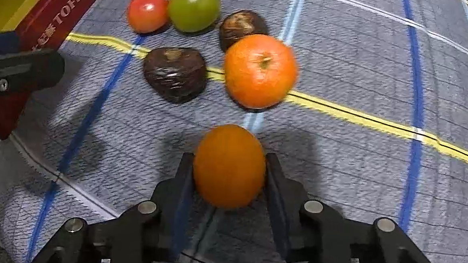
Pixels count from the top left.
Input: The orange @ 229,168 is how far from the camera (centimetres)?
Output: 9.7 cm.
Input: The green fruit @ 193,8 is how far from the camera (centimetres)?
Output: 15.7 cm.
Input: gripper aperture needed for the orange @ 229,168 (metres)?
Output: 0.031 m.
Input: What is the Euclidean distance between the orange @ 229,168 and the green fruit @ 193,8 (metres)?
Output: 0.109 m.
